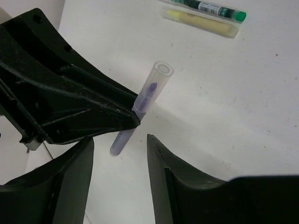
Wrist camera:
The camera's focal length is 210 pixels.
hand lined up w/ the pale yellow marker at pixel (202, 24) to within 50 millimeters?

no

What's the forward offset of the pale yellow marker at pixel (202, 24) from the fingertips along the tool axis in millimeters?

165 millimeters

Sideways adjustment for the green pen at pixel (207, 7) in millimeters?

right 99 millimeters

